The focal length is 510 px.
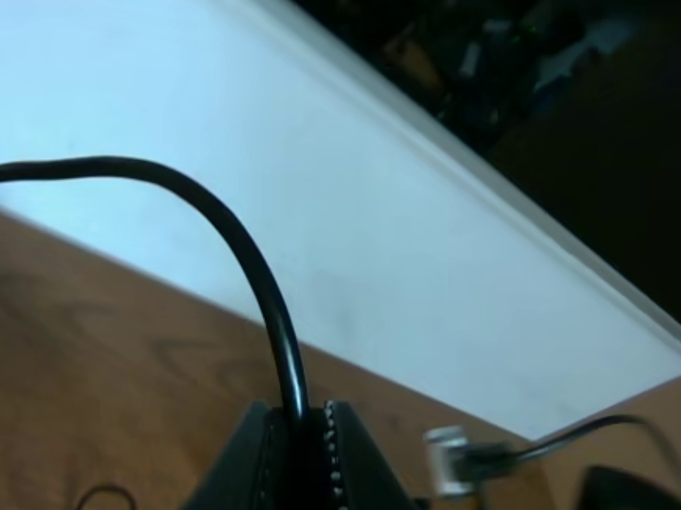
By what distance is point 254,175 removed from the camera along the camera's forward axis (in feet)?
1.870

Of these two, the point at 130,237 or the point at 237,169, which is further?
the point at 130,237

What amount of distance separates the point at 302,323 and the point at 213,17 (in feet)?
1.474

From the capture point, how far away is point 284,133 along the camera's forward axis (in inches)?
21.19

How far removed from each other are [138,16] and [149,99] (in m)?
0.080

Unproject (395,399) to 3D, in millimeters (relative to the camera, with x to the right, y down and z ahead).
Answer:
(92, 248, 881)

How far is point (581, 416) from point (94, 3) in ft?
3.623

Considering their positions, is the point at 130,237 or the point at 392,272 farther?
the point at 392,272

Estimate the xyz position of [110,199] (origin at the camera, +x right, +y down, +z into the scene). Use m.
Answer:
(-0.267, -0.064, 0.569)

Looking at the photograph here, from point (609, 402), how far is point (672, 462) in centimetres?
13.9

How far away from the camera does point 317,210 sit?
61.6cm

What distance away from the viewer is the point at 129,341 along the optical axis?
0.579 meters

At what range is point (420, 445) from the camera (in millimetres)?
856

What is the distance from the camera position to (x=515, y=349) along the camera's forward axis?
875 mm

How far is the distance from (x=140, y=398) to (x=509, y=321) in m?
0.556

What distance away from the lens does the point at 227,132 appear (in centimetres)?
52.8

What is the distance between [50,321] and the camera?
52.6 cm

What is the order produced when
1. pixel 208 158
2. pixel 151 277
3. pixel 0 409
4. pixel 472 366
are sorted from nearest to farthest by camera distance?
pixel 0 409
pixel 208 158
pixel 151 277
pixel 472 366

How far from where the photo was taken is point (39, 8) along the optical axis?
420mm

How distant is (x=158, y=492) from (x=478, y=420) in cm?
70.1

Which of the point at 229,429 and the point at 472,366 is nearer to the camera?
the point at 229,429

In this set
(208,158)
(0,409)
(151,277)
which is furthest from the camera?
(151,277)

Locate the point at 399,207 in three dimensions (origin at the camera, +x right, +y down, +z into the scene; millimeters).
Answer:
(71, -58, 629)
